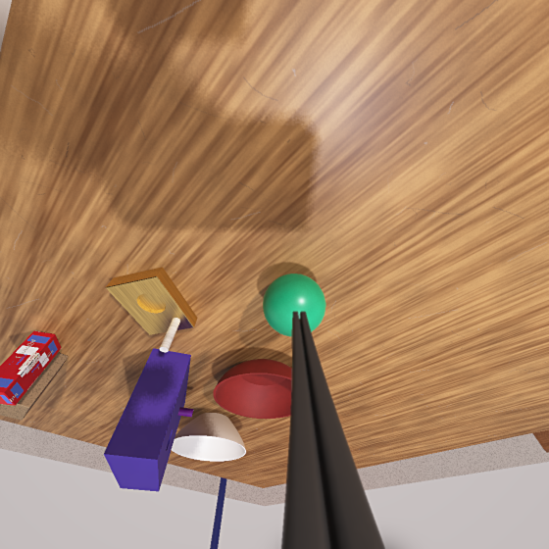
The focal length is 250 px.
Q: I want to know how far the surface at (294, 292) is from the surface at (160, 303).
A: approx. 5.7in
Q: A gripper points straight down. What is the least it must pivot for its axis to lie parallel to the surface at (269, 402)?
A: approx. 36°
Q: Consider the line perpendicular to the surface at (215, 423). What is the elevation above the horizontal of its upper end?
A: approx. 39°
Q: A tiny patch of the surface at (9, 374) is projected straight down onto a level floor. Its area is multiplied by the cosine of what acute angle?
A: approx. 90°
